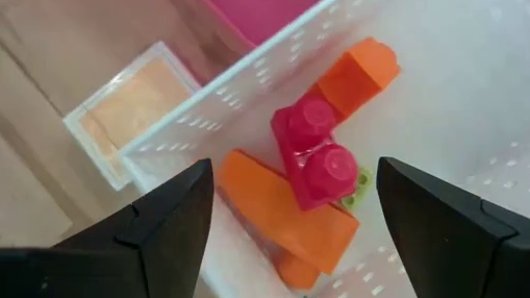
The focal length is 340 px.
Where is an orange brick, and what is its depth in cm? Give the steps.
Location: (312, 232)
Opposite edges: (266, 237), (292, 192)
Span in the image = sqrt((292 - 266)**2 + (237 - 192)**2) = 52 px
Real span ~ 3.4 cm
Depth = focal length * real span / span in the image = 340 * 3.4 / 52 = 22.2 cm
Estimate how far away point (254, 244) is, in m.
0.240
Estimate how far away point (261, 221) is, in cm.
22.1
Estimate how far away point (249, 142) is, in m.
0.251
